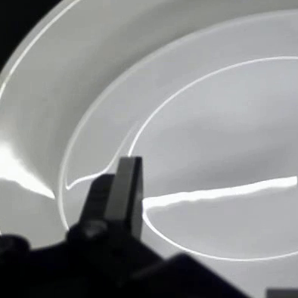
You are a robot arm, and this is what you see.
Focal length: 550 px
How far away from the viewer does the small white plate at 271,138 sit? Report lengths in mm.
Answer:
245
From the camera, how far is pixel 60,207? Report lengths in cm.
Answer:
25.8
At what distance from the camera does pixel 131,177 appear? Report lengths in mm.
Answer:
142
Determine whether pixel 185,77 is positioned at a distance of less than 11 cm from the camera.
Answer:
no
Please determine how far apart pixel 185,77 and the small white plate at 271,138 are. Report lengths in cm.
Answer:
5.6
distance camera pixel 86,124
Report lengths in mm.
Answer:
221
